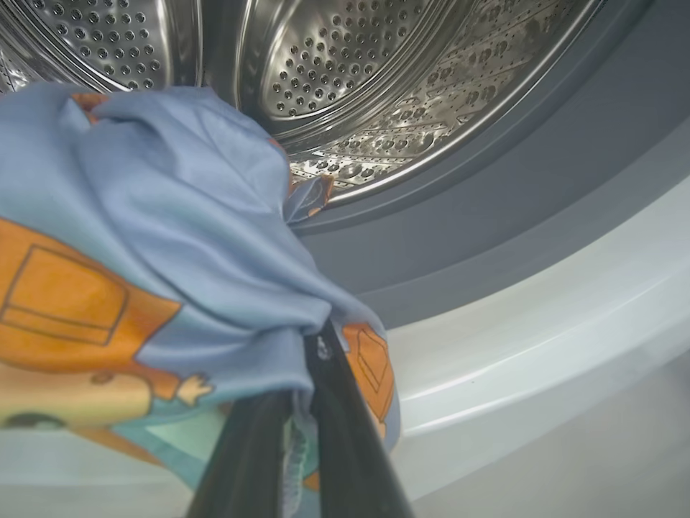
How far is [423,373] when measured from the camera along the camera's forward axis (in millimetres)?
186

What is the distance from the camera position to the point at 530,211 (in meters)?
0.138

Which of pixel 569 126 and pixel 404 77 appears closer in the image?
pixel 569 126

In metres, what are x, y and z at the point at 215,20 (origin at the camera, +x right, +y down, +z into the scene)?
(-0.130, -0.239, 0.347)

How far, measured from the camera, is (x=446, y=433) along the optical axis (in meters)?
0.202

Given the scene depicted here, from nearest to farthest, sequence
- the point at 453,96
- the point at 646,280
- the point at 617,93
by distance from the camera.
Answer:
the point at 617,93 → the point at 646,280 → the point at 453,96

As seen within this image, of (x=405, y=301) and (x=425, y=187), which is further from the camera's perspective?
(x=425, y=187)

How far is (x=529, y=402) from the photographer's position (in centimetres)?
20.2

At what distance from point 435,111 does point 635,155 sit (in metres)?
0.280

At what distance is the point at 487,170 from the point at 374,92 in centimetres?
32.7

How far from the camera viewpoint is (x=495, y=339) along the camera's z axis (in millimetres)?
182

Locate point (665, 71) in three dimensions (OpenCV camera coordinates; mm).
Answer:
(103, -60, 121)

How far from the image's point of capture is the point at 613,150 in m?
0.126

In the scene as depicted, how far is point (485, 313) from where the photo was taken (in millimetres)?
167

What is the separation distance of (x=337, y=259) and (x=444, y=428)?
0.114 meters

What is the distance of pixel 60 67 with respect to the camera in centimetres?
34.0

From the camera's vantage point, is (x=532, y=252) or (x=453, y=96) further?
(x=453, y=96)

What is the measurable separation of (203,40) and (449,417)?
0.408 m

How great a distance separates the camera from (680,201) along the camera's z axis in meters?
0.149

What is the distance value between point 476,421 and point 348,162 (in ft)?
0.970

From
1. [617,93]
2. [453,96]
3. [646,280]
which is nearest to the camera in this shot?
[617,93]

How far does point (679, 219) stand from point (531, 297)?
0.215ft

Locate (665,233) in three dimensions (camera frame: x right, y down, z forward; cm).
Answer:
(13.6, -1.1, 16.0)
